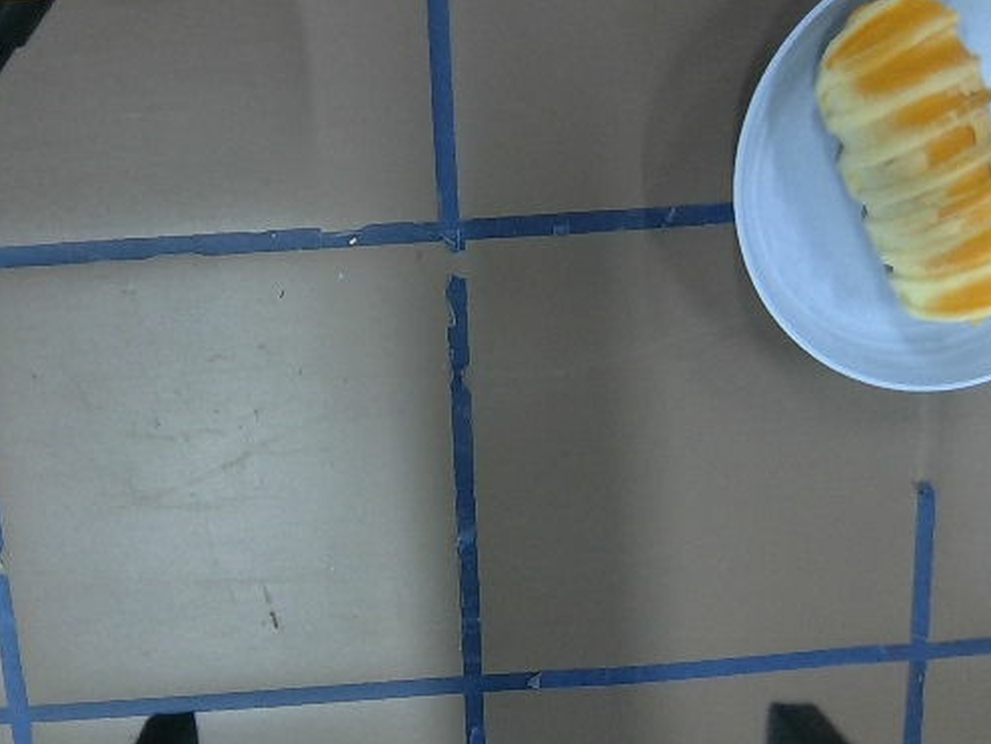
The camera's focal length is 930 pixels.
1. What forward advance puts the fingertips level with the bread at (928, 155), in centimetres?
26.0 centimetres ahead.
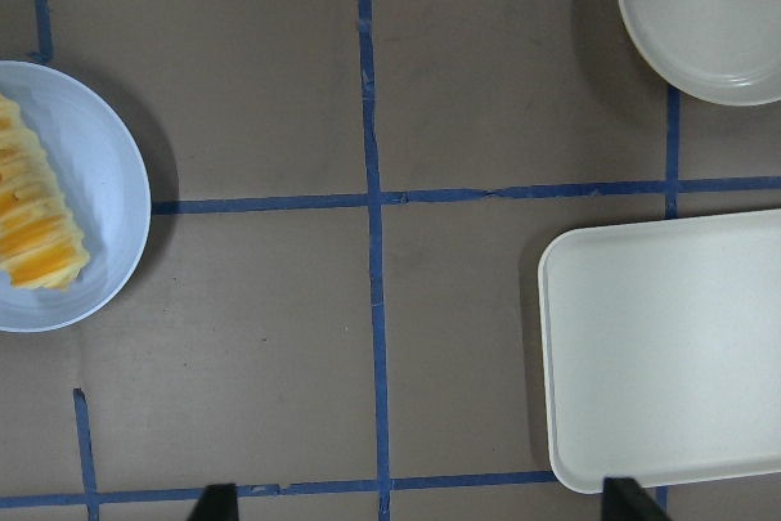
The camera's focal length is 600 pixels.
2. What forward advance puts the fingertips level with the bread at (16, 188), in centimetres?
27.6 centimetres ahead.
